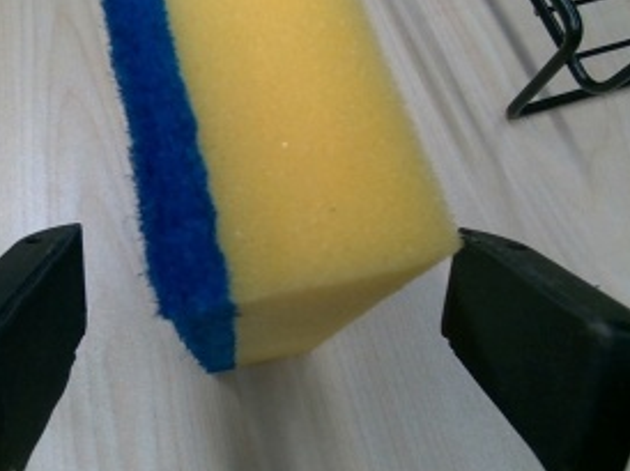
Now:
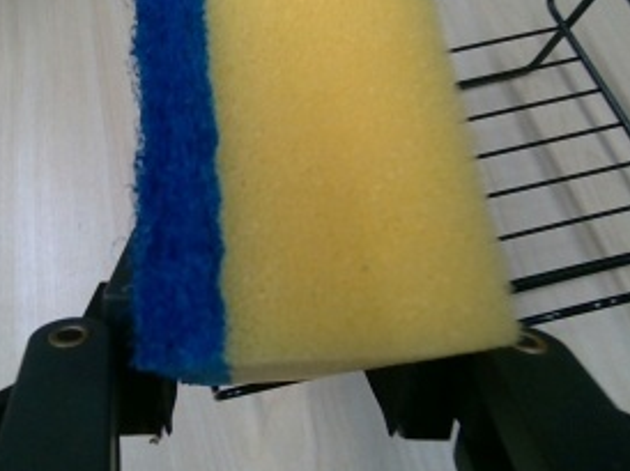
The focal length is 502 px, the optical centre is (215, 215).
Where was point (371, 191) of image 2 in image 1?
moved
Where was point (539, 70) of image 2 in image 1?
out of view
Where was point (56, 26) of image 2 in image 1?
out of view
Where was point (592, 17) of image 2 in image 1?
out of view
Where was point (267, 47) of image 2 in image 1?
moved
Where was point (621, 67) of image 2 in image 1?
out of view
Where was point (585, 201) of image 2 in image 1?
out of view
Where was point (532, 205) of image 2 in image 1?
out of view
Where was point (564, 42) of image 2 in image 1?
out of view
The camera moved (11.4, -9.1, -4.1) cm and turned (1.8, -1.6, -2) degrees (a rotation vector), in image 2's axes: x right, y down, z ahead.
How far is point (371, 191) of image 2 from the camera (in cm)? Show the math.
Match in image 1: it moved, so can't triangulate
Estimated depth ≈ 5.9 cm
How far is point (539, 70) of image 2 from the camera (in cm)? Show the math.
Match in image 1: out of view, so can't triangulate
Estimated depth ≈ 25.9 cm
